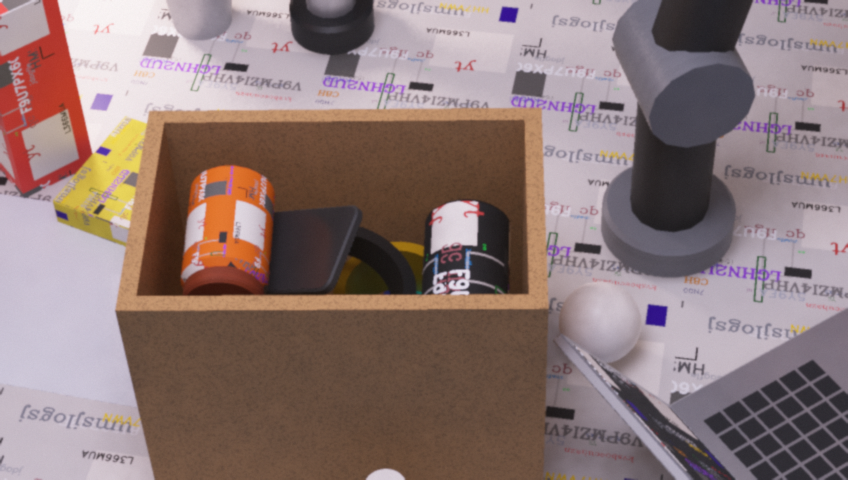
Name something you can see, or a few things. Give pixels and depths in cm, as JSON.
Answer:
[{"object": "ball", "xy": [601, 320], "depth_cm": 148.9}]

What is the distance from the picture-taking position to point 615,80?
1764mm

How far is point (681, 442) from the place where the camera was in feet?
4.45

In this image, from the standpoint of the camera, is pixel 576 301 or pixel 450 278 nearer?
pixel 450 278

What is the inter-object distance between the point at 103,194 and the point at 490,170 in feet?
1.26

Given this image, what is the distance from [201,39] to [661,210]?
1.683 feet

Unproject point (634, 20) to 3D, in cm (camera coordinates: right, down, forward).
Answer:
(16.7, -17.4, 148.5)

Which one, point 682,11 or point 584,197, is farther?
point 584,197

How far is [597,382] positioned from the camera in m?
1.30

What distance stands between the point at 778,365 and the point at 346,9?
55.2 cm

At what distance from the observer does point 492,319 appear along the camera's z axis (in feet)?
4.26

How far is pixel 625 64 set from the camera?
1492 millimetres

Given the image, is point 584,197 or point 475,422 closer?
point 475,422

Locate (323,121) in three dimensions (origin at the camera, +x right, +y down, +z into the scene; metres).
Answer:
(-0.076, -0.090, 1.421)

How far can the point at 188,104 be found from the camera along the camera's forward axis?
5.770ft

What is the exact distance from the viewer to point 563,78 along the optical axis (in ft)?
5.80

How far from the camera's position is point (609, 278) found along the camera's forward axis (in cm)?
159.8

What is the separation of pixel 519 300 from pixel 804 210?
44.5cm
